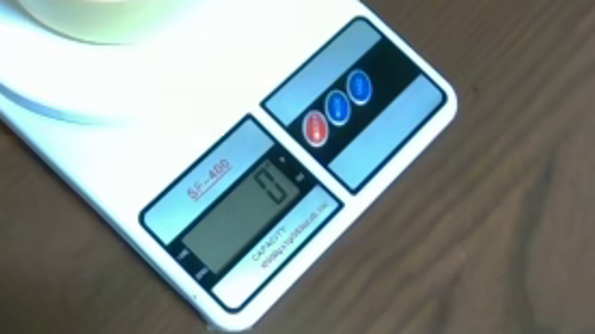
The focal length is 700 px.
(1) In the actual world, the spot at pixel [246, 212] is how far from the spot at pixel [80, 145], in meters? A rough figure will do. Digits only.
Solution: 0.07
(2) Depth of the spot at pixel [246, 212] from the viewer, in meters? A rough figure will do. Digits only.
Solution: 0.28
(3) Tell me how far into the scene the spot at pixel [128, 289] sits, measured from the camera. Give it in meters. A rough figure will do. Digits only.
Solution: 0.28
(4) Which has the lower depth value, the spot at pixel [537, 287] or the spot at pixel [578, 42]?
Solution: spot at pixel [537, 287]
